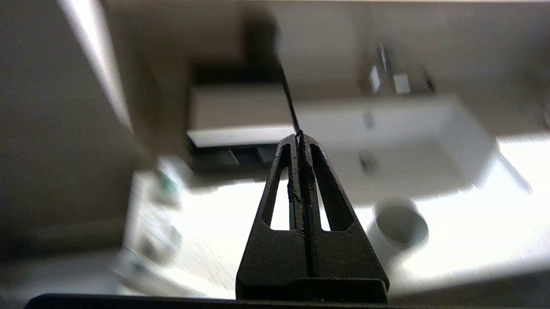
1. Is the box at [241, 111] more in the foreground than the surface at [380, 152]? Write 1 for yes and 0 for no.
1
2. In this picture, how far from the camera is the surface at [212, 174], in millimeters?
About 548 millimeters.
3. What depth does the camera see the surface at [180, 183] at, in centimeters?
About 50.5 centimeters.
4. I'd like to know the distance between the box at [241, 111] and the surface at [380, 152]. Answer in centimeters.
About 46.1 centimeters.
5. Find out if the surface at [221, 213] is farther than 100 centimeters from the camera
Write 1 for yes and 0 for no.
0
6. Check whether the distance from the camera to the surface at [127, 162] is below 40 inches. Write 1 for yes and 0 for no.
1
